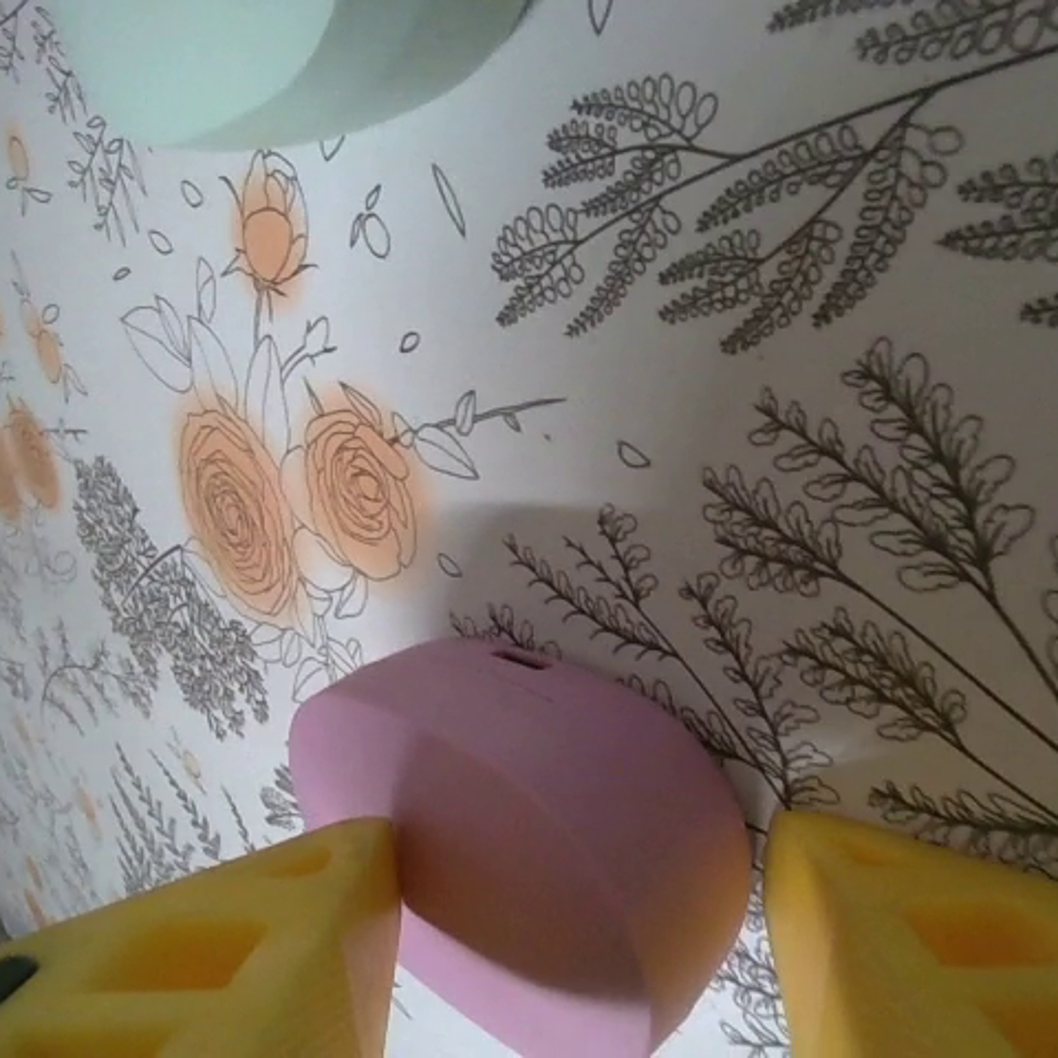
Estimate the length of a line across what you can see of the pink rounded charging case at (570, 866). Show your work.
Physical size ≈ 5.3 cm
Endpoints: (335, 684), (711, 976)
Apparent size = √((711 - 335)² + (976 - 684)²) = 476 px
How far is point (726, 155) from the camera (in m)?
0.073
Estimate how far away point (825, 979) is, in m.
0.076
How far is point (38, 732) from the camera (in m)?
0.319
